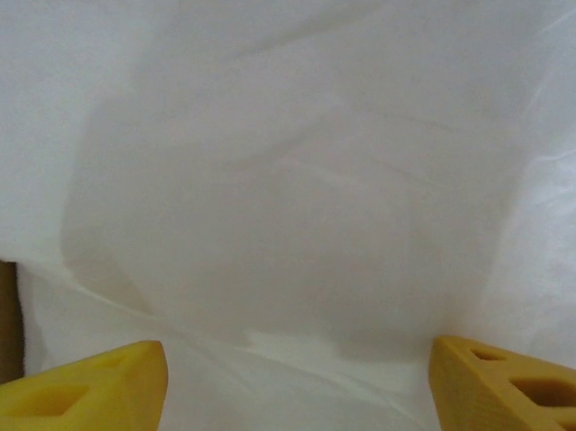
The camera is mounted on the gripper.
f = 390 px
Query: please estimate depth for the spot at (148,328)
Report lengths in m.
Result: 0.094 meters
Query: Please report how much more distance separates the camera from the spot at (230,415) than from the spot at (377,121). Report lengths in m.
Result: 0.027 meters
Query: How much is the distance from the spot at (116,278) to the spot at (127,373)? Report lengths in m.
Result: 0.022 meters
Query: What's the distance from my viewpoint to the spot at (202,280)? Report lengths in m.
Result: 0.085 meters
Query: Camera-to-spot at (116,278) range? Report lengths in m.
Result: 0.088 meters
Query: Measure the straight-line distance from the spot at (202,280) to the spot at (230,415). Report lengths in m.
Result: 0.040 meters
Query: Estimate the distance between the camera and the spot at (329,135). Report lengths in m.
Result: 0.074 meters
Query: Depth reading at the spot at (127,373)? Report lengths in m.
Result: 0.075 meters
